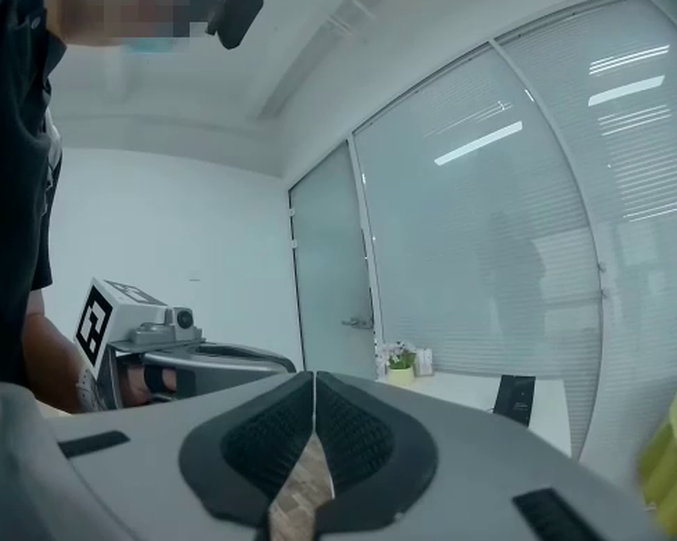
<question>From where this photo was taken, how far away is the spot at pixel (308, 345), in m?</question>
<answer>About 1.820 m from the camera.</answer>
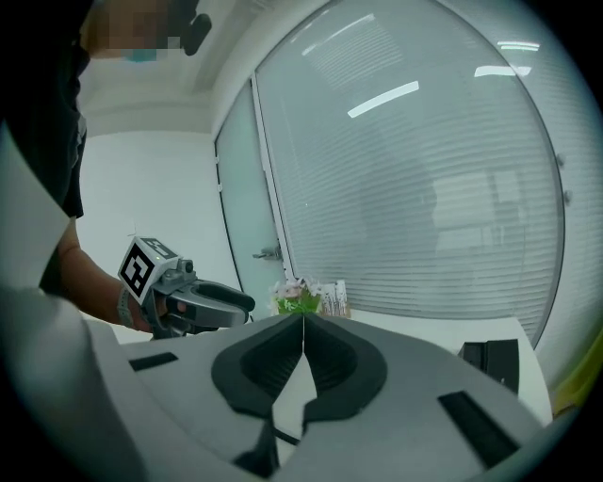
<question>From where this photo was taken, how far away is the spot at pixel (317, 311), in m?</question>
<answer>About 0.435 m from the camera.</answer>
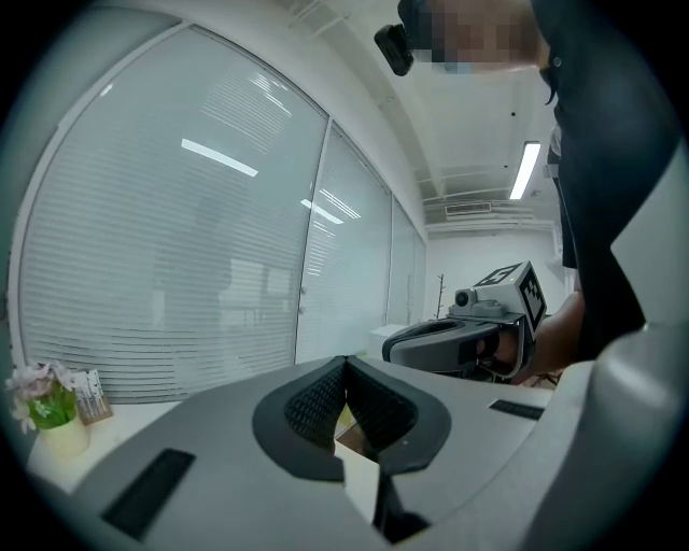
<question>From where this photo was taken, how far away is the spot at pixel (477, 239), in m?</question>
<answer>About 2.861 m from the camera.</answer>
